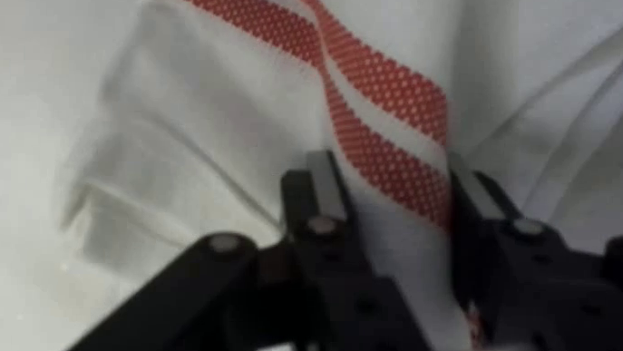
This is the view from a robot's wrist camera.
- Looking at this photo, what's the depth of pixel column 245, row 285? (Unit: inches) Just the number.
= 4.6
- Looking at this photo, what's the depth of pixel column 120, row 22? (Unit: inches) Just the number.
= 7.1
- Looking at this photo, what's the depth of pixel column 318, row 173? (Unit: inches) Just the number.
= 6.2
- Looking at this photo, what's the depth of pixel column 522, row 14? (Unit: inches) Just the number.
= 6.5
